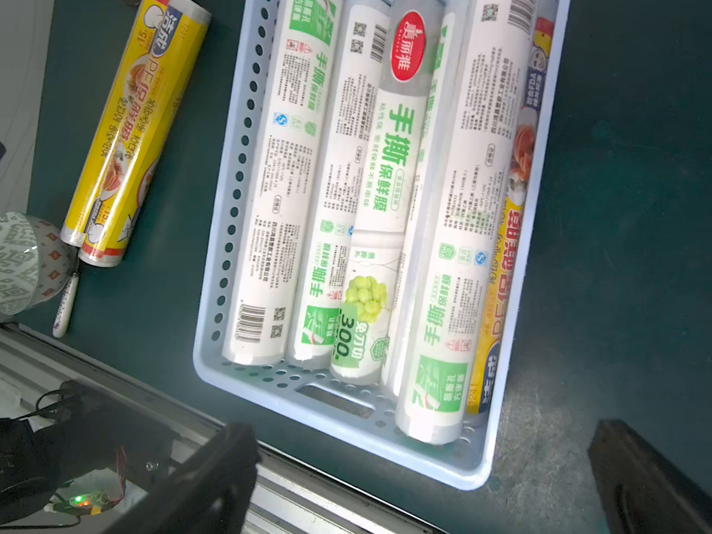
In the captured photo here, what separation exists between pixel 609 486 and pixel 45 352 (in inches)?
27.42

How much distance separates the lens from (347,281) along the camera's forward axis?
0.988ft

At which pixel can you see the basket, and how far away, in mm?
(337,411), 280 mm

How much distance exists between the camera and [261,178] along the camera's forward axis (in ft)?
0.949

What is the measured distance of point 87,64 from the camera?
0.543 m

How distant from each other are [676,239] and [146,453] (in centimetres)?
56.6

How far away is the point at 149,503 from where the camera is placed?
0.261 feet

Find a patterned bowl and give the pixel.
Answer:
(22, 262)

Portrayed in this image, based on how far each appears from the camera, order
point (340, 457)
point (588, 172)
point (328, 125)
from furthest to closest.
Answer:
point (340, 457), point (328, 125), point (588, 172)

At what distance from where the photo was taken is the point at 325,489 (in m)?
0.373

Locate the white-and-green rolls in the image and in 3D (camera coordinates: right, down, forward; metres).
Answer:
(370, 163), at (0.014, -0.079, 0.286)

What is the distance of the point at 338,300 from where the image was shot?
32.1 centimetres

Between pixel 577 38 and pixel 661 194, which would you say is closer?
pixel 661 194

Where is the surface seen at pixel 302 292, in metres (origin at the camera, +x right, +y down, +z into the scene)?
(-0.042, 0.019, 0.318)

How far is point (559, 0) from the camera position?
191 mm

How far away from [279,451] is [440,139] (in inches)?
13.06

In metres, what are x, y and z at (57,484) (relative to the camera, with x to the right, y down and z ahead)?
(-0.301, 0.207, 0.439)

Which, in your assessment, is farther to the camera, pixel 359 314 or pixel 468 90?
pixel 359 314

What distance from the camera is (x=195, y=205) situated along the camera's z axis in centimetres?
45.1

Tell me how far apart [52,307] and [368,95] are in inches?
21.13
